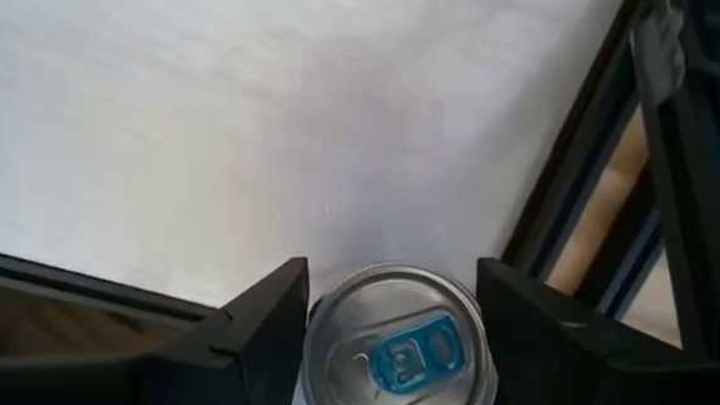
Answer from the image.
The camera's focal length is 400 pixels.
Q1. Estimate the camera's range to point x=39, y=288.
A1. 253 mm

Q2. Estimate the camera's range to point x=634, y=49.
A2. 179 mm

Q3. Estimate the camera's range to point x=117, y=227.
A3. 245 mm

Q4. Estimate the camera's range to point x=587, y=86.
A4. 208 mm

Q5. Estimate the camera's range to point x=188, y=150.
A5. 228 mm

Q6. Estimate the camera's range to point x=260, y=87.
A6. 215 mm

